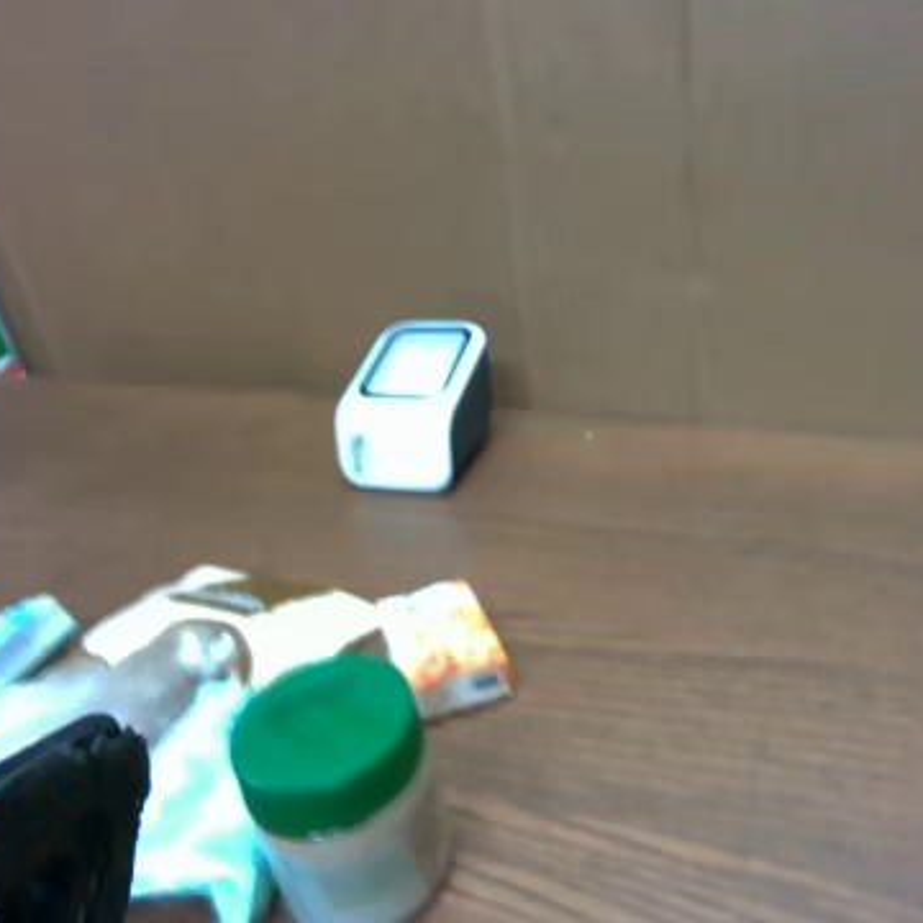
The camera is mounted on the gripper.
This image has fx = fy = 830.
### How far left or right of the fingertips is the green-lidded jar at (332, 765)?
Left 0.080 metres.

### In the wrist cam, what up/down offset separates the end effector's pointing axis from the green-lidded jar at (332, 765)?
Down 0.136 metres.

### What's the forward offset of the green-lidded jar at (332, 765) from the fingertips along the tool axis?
0.135 metres.

